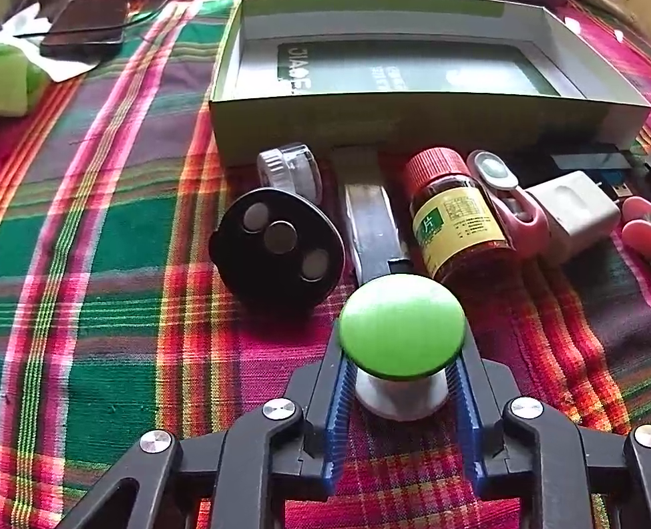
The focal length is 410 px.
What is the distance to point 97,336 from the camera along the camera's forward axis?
139mm

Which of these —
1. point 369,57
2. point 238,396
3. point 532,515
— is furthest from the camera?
point 369,57

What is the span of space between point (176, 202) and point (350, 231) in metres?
0.081

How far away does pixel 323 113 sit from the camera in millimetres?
167

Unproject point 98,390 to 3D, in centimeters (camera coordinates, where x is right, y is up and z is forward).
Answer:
(-8.3, -4.6, 12.7)

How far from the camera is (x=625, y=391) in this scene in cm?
11.7

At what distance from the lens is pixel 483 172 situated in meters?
0.154

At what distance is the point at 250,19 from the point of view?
256mm

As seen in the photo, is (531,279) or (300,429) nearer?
(300,429)

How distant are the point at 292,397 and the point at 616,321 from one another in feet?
0.427

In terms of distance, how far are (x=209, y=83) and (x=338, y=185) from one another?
0.133 metres

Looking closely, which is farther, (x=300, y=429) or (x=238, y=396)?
(x=238, y=396)

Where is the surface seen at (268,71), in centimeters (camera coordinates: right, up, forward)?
(-4.0, 12.0, 23.8)

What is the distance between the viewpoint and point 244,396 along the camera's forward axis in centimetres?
12.7

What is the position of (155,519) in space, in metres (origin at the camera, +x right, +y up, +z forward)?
(-0.030, -0.043, 0.055)

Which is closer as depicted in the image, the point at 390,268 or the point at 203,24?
the point at 390,268

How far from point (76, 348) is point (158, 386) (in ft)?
0.133

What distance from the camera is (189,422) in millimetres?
122

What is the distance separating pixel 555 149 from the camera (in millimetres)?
177

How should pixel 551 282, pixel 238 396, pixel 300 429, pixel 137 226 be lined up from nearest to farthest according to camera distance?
1. pixel 300 429
2. pixel 238 396
3. pixel 551 282
4. pixel 137 226

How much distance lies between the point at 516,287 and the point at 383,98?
0.315 feet

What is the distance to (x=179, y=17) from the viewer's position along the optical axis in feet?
1.032

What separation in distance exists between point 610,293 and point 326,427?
135mm
